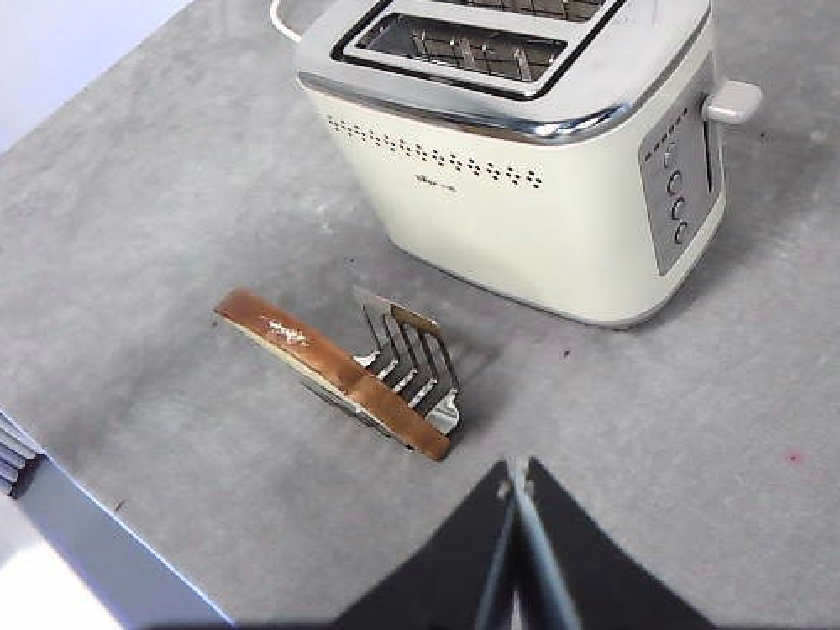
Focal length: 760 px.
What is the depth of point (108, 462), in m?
0.55
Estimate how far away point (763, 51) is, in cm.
63.4
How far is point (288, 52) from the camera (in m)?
0.83
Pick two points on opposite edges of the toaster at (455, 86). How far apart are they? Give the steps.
Physical size ≈ 27.5 cm
Edge pixels: (303, 38), (722, 172)
Apparent size = √((722 − 303)² + (172 − 38)²) = 440 px
